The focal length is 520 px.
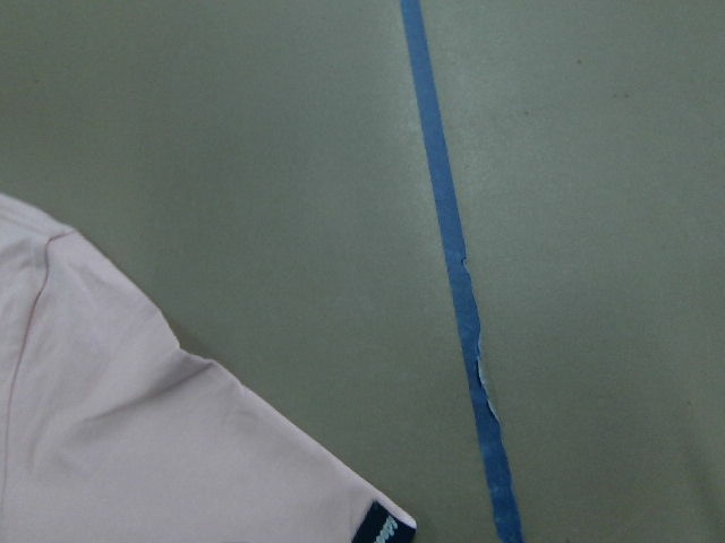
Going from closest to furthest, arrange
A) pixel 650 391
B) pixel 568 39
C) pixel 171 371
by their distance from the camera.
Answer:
1. pixel 650 391
2. pixel 171 371
3. pixel 568 39

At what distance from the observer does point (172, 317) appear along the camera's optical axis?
0.25 meters

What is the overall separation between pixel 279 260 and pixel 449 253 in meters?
0.08

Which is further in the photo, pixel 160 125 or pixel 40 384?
pixel 160 125

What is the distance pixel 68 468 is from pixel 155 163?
0.501 feet

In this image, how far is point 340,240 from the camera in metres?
0.25

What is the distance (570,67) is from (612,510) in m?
0.20

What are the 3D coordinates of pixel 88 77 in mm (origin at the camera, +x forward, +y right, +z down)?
(295, -155, -109)

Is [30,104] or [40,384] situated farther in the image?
[30,104]

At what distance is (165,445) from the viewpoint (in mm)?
234

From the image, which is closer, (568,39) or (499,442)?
(499,442)

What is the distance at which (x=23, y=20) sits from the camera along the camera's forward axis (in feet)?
1.02

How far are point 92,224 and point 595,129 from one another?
0.25 m

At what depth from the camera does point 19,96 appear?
29.7cm

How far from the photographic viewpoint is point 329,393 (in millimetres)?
231

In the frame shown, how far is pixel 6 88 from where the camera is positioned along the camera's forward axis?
30.0 cm

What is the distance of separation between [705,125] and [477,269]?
0.13 meters

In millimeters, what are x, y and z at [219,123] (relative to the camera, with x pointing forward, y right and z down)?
(276, -76, -77)

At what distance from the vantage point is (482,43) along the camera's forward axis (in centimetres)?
26.8

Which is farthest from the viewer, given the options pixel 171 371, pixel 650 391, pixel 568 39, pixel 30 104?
pixel 30 104

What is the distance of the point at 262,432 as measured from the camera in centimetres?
23.0

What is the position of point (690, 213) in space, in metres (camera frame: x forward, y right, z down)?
(0.231, 0.145, -0.025)

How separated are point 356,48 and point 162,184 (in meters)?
0.12
